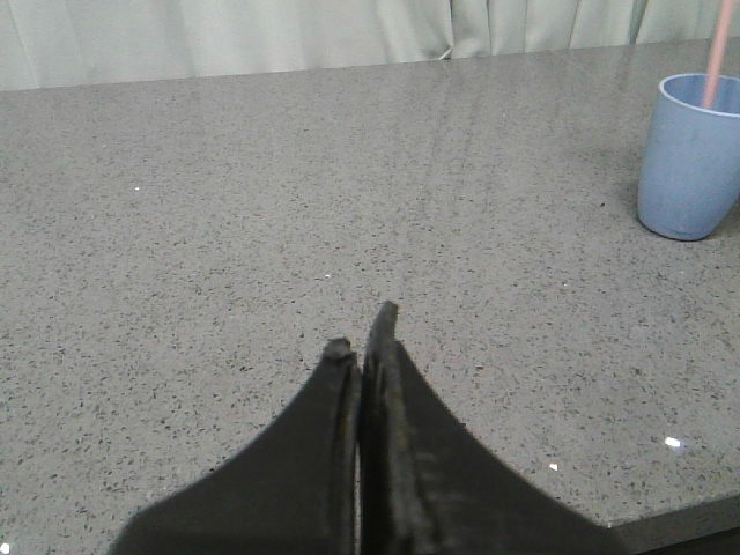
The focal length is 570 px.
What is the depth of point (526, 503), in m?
0.07
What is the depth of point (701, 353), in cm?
34.0
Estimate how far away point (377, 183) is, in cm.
50.9
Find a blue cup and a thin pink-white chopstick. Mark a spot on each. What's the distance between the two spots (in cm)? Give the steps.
Blue cup: at (689, 184), depth ~ 39.9 cm
Thin pink-white chopstick: at (720, 29), depth ~ 39.3 cm
Offset in the image plane ~ 10.8 cm
Depth offset = 39.9 - 39.3 = 0.6 cm
Distance = sqrt(offset in the image plane**2 + depth offset**2) = sqrt(10.8**2 + 0.6**2) = 10.8 cm
